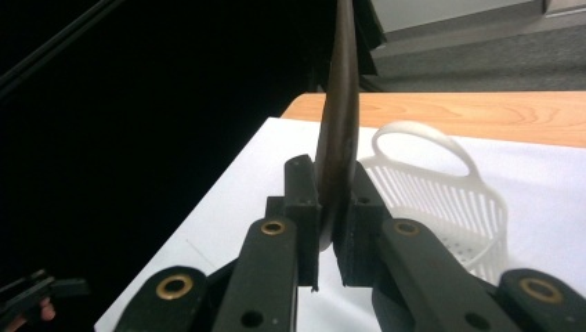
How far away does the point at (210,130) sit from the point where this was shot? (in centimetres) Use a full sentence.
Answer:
From the viewpoint of this photo, the point at (210,130) is 118.6 centimetres away.
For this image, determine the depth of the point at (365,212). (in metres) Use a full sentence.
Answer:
The point at (365,212) sits 0.080 metres from the camera.
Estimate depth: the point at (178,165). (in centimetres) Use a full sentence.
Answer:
From the viewpoint of this photo, the point at (178,165) is 111.6 centimetres away.
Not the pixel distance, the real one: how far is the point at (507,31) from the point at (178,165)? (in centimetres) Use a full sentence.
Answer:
The distance separating the point at (507,31) and the point at (178,165) is roughly 159.1 centimetres.
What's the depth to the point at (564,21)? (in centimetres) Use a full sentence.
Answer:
From where the picture was taken, the point at (564,21) is about 125.4 centimetres away.
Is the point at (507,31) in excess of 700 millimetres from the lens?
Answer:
Yep
